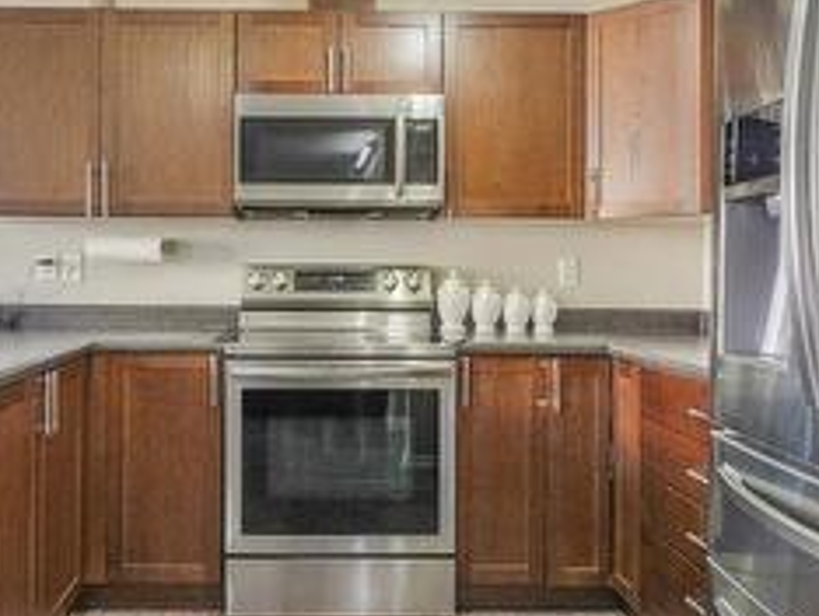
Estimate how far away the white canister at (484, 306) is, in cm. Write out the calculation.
Opposite edges: (486, 280), (486, 339)
Actual size ~ 21.9 cm
Size in the image = 339 - 280 = 59 px
Focal length ~ 920 px
Depth = focal length * actual size / size in the image = 920 * 21.9 / 59 = 341.5 cm
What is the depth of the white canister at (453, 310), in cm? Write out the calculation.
Opposite edges: (455, 268), (450, 343)
Actual size ~ 28.0 cm
Size in the image = sqrt((455 - 450)**2 + (343 - 268)**2) = 75 px
Depth = focal length * actual size / size in the image = 920 * 28.0 / 75 = 343.5 cm
